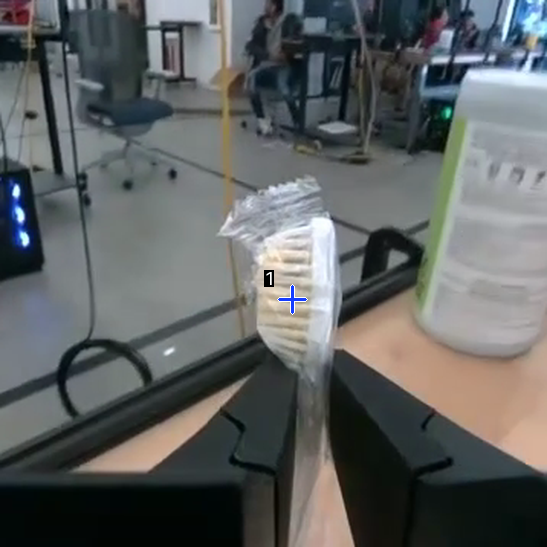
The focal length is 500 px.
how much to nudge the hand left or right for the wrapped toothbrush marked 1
left: 0.3 cm
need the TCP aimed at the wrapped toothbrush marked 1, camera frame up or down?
up
